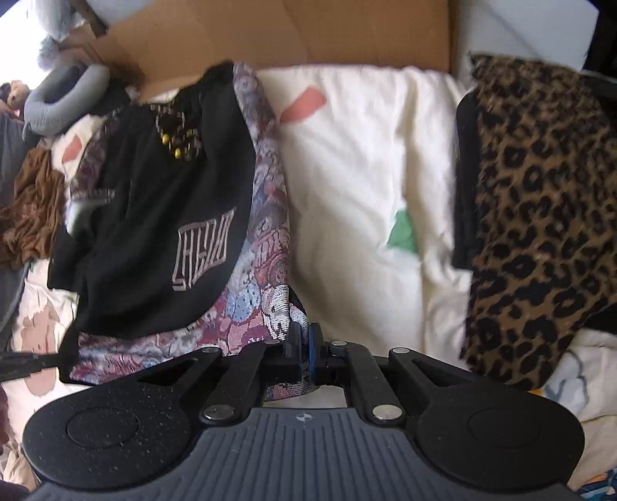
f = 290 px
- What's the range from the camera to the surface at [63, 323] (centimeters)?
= 33.8
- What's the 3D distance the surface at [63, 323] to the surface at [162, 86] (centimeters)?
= 58.7
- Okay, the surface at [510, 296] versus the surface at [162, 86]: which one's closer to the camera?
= surface at [510, 296]
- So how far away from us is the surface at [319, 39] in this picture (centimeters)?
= 32.8
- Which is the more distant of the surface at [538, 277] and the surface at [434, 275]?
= surface at [434, 275]
